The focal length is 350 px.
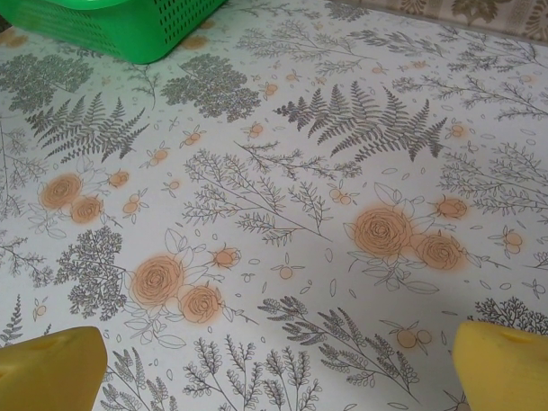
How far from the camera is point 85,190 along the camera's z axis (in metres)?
0.33

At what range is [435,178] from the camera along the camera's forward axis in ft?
0.92

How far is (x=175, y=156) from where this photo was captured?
0.33 metres

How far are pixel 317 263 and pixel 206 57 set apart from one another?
11.54 inches

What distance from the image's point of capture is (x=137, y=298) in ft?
0.85

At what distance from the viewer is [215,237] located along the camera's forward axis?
0.911ft

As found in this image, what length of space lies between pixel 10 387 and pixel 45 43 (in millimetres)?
570

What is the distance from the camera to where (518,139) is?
28.9 centimetres

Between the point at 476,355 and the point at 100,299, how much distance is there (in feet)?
0.84

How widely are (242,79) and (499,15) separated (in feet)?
0.96

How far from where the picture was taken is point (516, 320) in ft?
0.70

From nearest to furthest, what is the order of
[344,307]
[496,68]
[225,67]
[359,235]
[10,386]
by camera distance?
[10,386] < [344,307] < [359,235] < [496,68] < [225,67]

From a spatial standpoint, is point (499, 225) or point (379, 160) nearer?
point (499, 225)

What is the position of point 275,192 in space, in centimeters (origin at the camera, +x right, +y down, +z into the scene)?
(0.1, -1.0, 29.3)

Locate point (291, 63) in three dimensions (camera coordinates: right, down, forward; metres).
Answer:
(0.019, -0.156, 0.386)

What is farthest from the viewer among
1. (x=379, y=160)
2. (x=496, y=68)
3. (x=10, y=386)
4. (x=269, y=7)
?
(x=269, y=7)

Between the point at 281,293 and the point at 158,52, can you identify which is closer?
the point at 281,293

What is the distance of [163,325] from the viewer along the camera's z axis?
0.803ft

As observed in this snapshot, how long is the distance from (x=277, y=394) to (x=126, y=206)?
0.20 m

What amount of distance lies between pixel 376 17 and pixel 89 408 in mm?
456

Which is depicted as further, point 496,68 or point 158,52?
point 158,52

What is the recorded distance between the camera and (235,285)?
253 millimetres

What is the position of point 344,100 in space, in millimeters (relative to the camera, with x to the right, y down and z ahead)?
(68, -103, 343)
